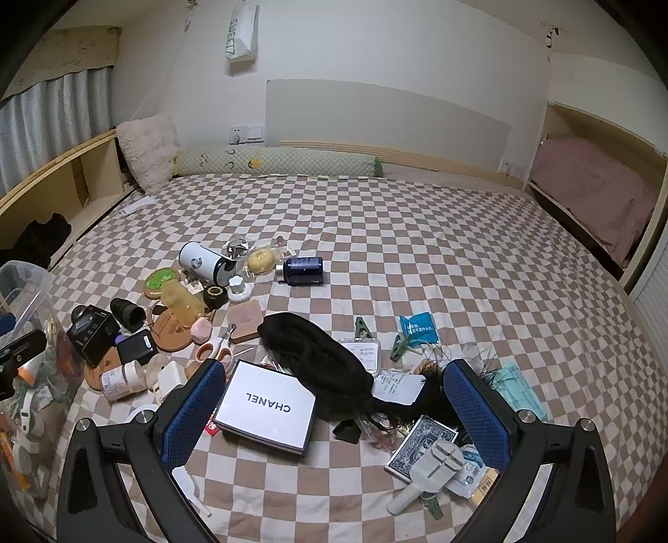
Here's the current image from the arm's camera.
- Where along the depth axis is point (366, 193), counting from the camera?
- 88 centimetres.
- Please report the distance between the lens and point (136, 351).
- 34 centimetres.
- How far away from the viewer does point (396, 105) sit?
- 89 centimetres.
